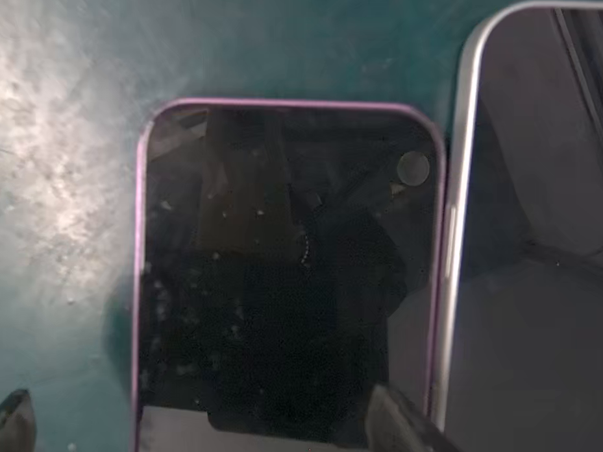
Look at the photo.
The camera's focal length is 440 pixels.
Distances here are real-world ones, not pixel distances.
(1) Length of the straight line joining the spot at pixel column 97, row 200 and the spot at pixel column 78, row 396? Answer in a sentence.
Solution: I'd say 0.052 meters.
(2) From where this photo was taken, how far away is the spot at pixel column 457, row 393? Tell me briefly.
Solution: Close to 0.130 meters.
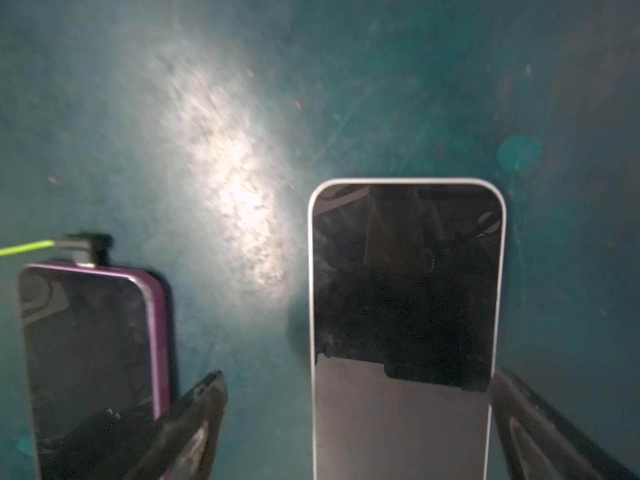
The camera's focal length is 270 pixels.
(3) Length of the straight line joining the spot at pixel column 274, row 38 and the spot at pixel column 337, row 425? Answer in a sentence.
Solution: I'd say 0.157 meters.
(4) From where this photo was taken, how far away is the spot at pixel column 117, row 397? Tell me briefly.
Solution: Close to 0.148 meters.
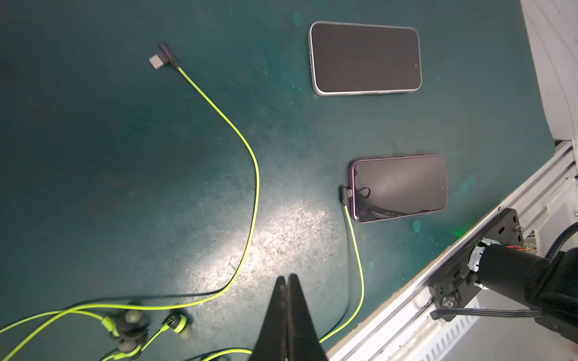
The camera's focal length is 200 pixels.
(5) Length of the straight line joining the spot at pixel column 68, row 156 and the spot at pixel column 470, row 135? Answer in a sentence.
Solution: I'd say 0.471 meters.
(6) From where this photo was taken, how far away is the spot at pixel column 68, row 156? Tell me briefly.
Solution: Close to 0.162 meters.
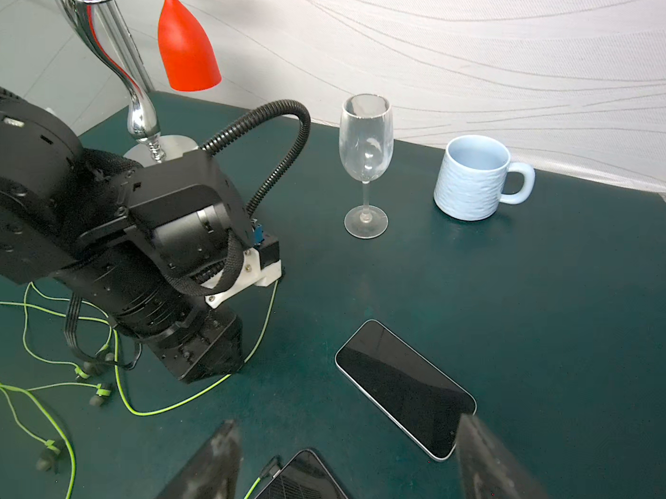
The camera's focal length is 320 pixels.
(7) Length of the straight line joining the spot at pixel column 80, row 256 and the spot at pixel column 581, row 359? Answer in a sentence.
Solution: I'd say 0.480 meters.
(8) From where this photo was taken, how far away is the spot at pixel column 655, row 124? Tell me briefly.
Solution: Close to 0.492 meters.
